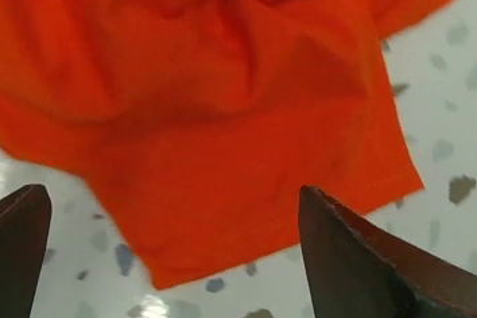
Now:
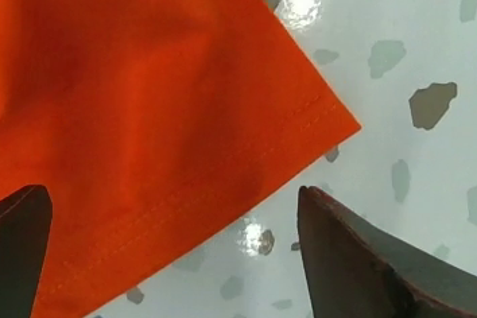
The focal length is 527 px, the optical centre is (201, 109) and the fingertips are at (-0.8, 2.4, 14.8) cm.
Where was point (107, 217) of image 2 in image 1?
[255, 202]
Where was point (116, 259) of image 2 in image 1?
[249, 236]
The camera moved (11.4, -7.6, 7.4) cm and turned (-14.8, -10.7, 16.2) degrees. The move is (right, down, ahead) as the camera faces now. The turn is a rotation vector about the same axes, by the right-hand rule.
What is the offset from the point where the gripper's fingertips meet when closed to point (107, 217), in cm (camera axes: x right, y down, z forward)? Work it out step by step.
Match in image 1: (255, 202)
Lens distortion: small
Corrected for the turn = (255, 202) rotated by (14.8, 10.7, -16.2) degrees = (361, 34)
Shift in x = 361 − 107 = 254 px
Pixels from centre = 361 − 201 = 160 px
Depth = (focal length × move right − pixels from centre × move ahead) / shift = (527 × 11.4 − 160 × 7.4) / 254 = (6007.8 − 1184) / 254 = 4823.8 / 254 = 19.0 cm
Right of the camera = (x − centre x) × depth / focal length = (107 − 201) × 19.0 / 527 = -3.4 cm
Down from the camera = (y − centre y) × depth / focal length = (217 − 109) × 19.0 / 527 = 3.9 cm
From the fingertips = (right, down, depth) − fingertips = (-3.4, 3.9, 19.0) − (-0.8, 2.4, 14.8) = (-2.6, 1.5, 4.2) cm
Between the fingers? no
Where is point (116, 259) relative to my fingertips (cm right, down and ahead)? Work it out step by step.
Match in image 1: (249, 236)
Lens distortion: small
Corrected for the turn = (249, 236) rotated by (14.8, 10.7, -16.2) degrees = (363, 68)
Shift in x = 363 − 116 = 247 px
Pixels from centre = 363 − 201 = 162 px
Depth = (focal length × move right − pixels from centre × move ahead) / shift = (527 × 11.4 − 162 × 7.4) / 247 = (6007.8 − 1198.8) / 247 = 4809 / 247 = 19.5 cm
Right of the camera = (x − centre x) × depth / focal length = (116 − 201) × 19.5 / 527 = -3.1 cm
Down from the camera = (y − centre y) × depth / focal length = (259 − 109) × 19.5 / 527 = 5.6 cm
From the fingertips = (right, down, depth) − fingertips = (-3.1, 5.6, 19.5) − (-0.8, 2.4, 14.8) = (-2.3, 3.2, 4.7) cm
Between the fingers? no
